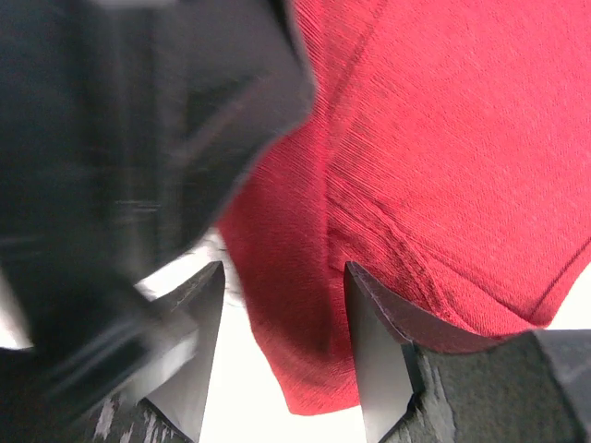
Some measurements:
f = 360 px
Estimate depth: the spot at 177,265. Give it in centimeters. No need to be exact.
15 cm
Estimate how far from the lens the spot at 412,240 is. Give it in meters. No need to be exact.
0.17 m
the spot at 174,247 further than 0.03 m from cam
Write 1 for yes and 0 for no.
1
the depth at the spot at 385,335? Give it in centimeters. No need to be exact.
8 cm
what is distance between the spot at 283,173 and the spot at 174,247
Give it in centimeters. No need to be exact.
7 cm
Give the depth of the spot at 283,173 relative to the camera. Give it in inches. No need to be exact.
5 in
